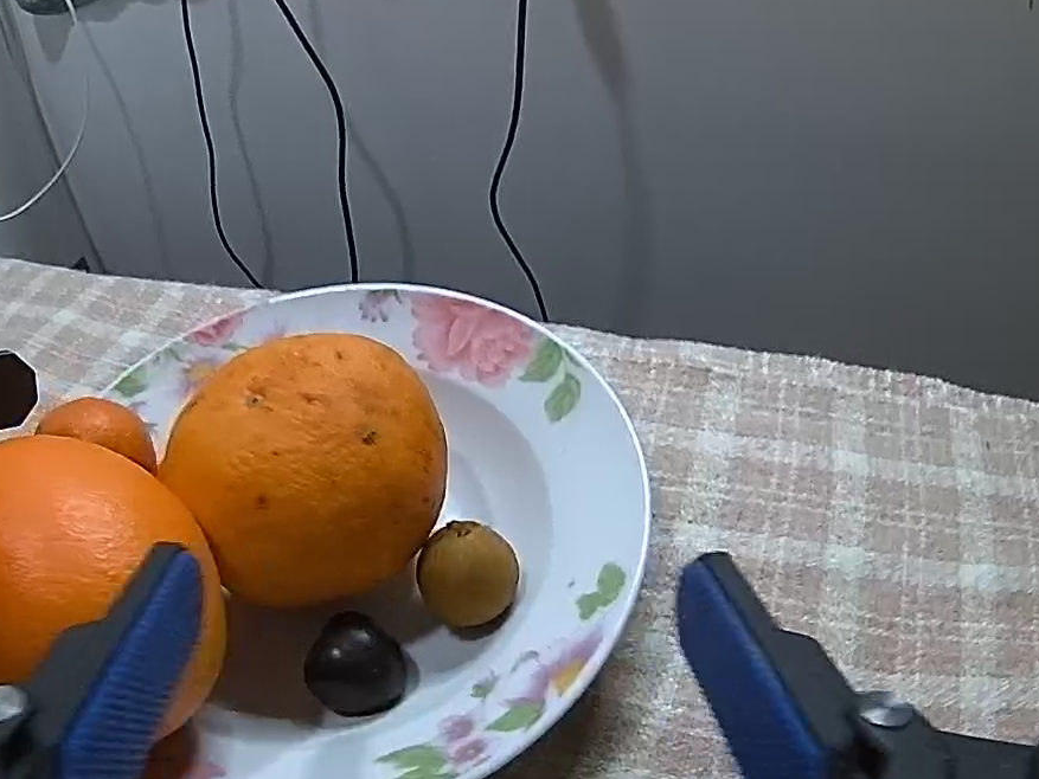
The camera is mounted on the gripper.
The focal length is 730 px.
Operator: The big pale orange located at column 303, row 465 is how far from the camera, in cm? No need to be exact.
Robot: About 16 cm.
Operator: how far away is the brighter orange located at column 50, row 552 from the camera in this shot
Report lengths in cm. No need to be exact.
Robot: About 12 cm.
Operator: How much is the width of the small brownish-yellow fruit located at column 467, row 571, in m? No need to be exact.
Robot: Probably around 0.03 m.
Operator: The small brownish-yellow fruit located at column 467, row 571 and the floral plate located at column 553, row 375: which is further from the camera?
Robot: The floral plate.
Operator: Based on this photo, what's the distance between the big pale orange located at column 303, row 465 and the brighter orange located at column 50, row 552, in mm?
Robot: About 59 mm apart.
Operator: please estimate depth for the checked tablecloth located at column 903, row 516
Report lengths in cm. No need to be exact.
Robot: It's about 19 cm away.
